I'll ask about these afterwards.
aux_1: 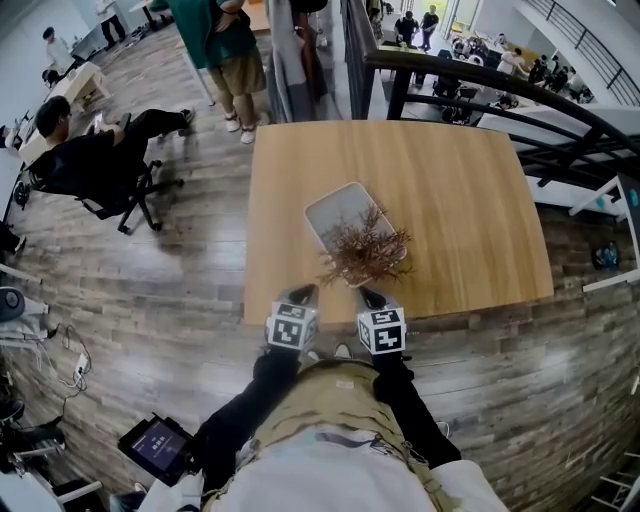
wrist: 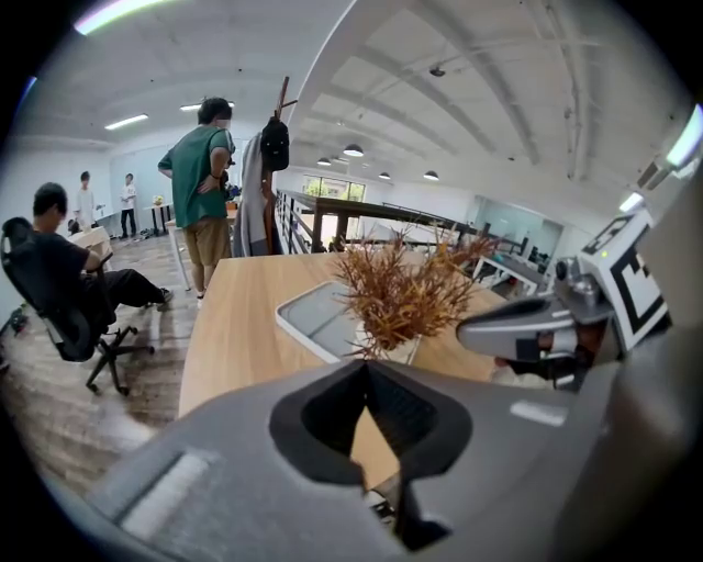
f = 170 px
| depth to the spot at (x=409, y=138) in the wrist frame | 4.45m |
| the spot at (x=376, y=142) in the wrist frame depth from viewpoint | 4.94m |
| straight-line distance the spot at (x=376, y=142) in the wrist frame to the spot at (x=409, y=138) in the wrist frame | 1.19m |
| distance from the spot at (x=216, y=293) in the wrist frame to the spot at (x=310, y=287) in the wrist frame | 0.29m |
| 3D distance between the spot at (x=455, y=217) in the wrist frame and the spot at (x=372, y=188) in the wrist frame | 3.54m |
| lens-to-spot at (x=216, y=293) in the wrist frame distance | 0.41m |
